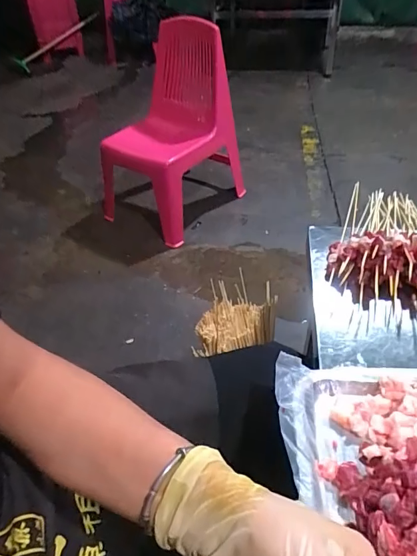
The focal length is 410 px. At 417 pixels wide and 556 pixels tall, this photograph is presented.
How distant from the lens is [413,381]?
15.86 inches

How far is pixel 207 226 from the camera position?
1598 millimetres

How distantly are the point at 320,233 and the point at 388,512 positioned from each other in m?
0.412

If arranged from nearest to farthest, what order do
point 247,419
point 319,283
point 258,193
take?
1. point 247,419
2. point 319,283
3. point 258,193

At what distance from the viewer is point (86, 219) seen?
1639 millimetres

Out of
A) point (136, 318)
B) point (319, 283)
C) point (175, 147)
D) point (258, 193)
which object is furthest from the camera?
point (258, 193)

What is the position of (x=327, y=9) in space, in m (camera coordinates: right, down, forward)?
(0.692, -1.564, 2.391)

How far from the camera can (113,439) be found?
11.40 inches

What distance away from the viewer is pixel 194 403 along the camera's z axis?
467mm

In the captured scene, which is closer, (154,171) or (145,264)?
(154,171)

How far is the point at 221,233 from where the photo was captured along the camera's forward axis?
1.555 metres

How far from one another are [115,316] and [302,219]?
0.757 metres

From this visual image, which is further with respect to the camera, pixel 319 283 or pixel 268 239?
pixel 268 239

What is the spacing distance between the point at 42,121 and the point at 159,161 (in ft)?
4.596

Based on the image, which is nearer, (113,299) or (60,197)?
(113,299)

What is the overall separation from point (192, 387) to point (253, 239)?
3.529ft

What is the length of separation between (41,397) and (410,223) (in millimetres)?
560

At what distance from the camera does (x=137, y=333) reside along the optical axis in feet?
3.986

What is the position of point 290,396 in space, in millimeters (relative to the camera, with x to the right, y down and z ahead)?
(77, 111, 387)

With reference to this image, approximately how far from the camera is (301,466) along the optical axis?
0.348m

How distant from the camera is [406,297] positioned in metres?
0.526

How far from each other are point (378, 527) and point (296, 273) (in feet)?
3.522

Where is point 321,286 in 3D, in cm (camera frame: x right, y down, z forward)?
(15.8, 1.2, 57.5)
